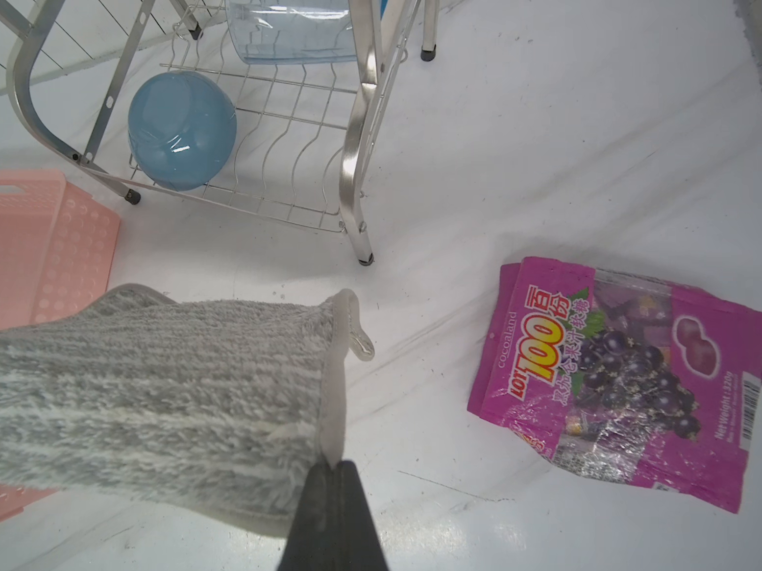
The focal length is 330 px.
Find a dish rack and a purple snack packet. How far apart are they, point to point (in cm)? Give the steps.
Dish rack: at (311, 110), depth ≈ 39.2 cm
Purple snack packet: at (627, 377), depth ≈ 22.9 cm
Offset in the image plane ≈ 34.6 cm
Depth offset = 39.2 - 22.9 = 16.3 cm
Distance = √(offset in the image plane² + depth offset²) = √(34.6² + 16.3²) = 38.2 cm
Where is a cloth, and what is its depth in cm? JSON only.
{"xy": [151, 397], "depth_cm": 11.3}
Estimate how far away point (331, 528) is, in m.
0.069
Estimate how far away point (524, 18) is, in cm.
35.9
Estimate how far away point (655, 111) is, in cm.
31.4
